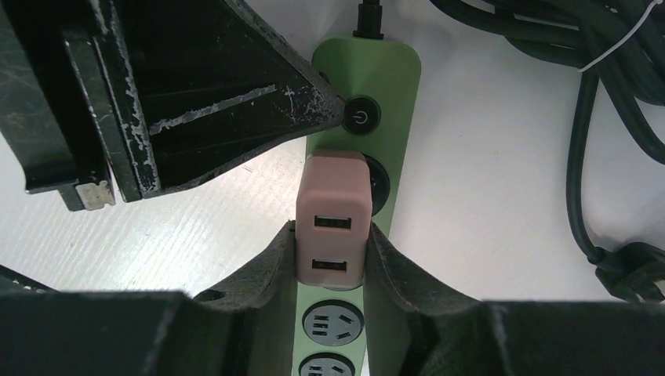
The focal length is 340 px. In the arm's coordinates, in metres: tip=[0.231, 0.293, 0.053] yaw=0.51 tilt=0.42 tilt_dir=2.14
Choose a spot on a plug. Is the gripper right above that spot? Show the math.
Plug: pixel (333, 203)
Going straight down, the gripper lands at: (331, 226)
Offset right in the image ≈ 0.001 m
Offset up in the image ≈ 0.027 m
Image right, in the arm's axes = (cos(yaw), sin(yaw)) = (cos(0.51), sin(0.51)) = (0.873, 0.488)
Image up, in the arm's axes = (-sin(yaw), cos(yaw)) = (-0.488, 0.873)
Move = offset right * image right + offset up * image up = 0.001 * (0.873, 0.488) + 0.027 * (-0.488, 0.873) = (-0.012, 0.024) m
New position = tip + move = (0.231, 0.293) + (-0.012, 0.024) = (0.219, 0.317) m
Distance to move = sqrt((-0.012)^2 + 0.024^2) = 0.027 m
Lined up (within 0.02 m)? 0.027 >= 0.02, so no
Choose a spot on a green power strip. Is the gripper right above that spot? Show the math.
Green power strip: pixel (370, 68)
Going straight down, the gripper lands at: (331, 226)
Offset right in the image ≈ 0.015 m
Offset up in the image ≈ 0.064 m
Image right, in the arm's axes = (cos(yaw), sin(yaw)) = (cos(0.51), sin(0.51)) = (0.873, 0.488)
Image up, in the arm's axes = (-sin(yaw), cos(yaw)) = (-0.488, 0.873)
Move = offset right * image right + offset up * image up = 0.015 * (0.873, 0.488) + 0.064 * (-0.488, 0.873) = (-0.018, 0.063) m
New position = tip + move = (0.231, 0.293) + (-0.018, 0.063) = (0.213, 0.356) m
Distance to move = sqrt((-0.018)^2 + 0.063^2) = 0.066 m
Lined up (within 0.02 m)? 0.066 >= 0.02, so no
